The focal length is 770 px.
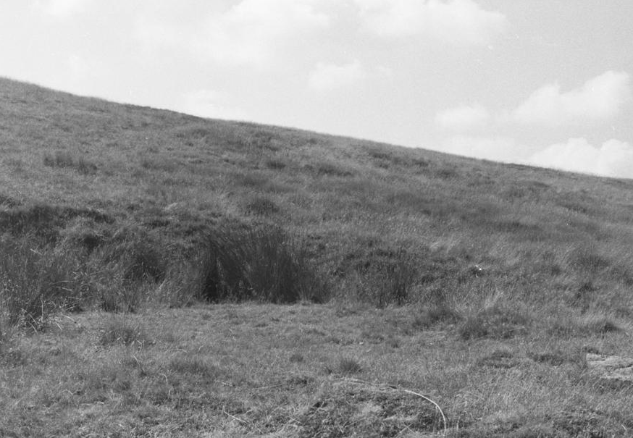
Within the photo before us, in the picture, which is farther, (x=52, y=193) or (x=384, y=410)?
(x=52, y=193)

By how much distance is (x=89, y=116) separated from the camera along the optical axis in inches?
993

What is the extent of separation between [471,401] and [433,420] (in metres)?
0.51

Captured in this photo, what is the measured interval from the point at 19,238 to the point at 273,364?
645cm

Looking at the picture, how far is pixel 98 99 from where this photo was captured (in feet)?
103

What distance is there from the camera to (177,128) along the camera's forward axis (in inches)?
1014

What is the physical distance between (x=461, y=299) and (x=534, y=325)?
1.57m

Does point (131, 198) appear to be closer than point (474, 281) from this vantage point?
No

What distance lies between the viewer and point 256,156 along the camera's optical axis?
2308 centimetres

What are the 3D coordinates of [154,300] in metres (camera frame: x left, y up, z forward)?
(2.17, -1.08, 10.21)

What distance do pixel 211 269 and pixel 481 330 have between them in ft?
14.6

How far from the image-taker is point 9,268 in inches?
374

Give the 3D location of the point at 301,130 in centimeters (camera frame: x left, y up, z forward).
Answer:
(71, 409, 3562)

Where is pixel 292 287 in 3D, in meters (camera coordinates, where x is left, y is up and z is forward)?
(0.38, -1.03, 11.67)

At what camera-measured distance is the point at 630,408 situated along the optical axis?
22.3ft

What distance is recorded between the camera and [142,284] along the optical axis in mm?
10818

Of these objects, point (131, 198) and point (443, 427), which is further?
point (131, 198)

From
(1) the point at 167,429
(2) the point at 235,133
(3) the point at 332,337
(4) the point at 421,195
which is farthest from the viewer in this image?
(2) the point at 235,133

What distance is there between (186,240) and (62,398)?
7073 millimetres

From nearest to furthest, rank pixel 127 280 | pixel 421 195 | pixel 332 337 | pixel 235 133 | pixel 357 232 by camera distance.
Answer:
pixel 332 337
pixel 127 280
pixel 357 232
pixel 421 195
pixel 235 133

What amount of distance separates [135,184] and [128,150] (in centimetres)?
439

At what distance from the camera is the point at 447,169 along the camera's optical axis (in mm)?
27991

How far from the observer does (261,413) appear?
19.9ft
